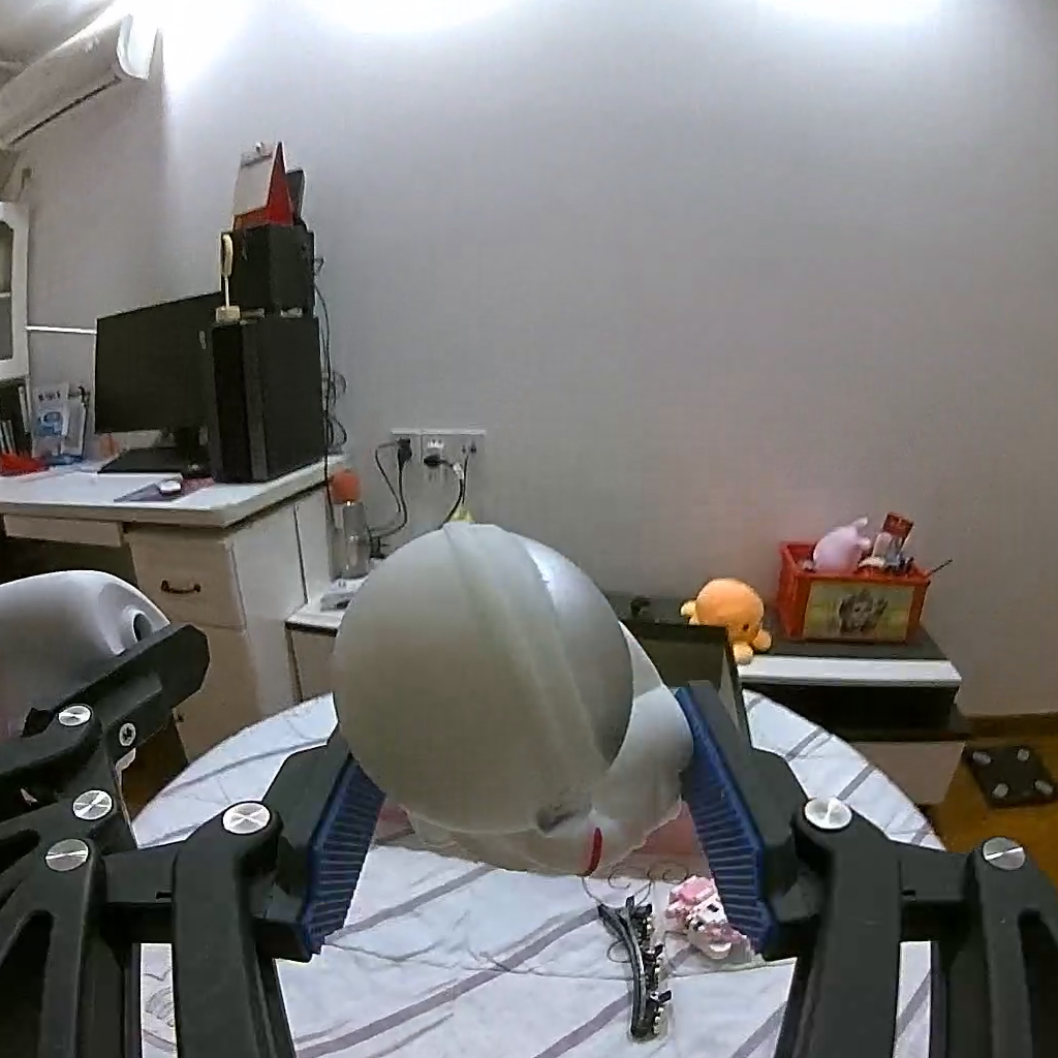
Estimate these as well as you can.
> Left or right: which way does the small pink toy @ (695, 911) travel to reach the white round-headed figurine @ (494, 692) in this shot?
Left
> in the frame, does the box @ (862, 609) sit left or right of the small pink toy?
Right
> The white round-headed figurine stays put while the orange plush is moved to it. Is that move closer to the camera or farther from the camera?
Closer
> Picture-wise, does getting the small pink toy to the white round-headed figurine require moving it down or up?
Up
